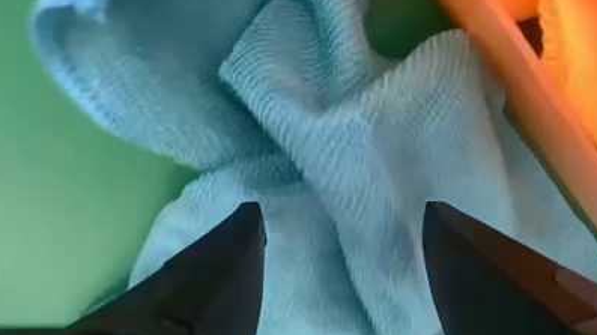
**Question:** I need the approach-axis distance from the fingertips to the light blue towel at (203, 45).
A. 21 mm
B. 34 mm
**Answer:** B

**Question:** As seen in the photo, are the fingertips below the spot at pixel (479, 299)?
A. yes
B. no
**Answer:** B

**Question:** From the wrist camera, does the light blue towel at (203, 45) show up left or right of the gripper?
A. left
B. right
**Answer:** A

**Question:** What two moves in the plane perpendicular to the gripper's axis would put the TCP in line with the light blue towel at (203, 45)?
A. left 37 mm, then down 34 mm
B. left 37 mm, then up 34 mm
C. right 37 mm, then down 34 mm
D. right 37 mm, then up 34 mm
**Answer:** B

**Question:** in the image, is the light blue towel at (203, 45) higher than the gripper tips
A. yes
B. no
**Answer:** A

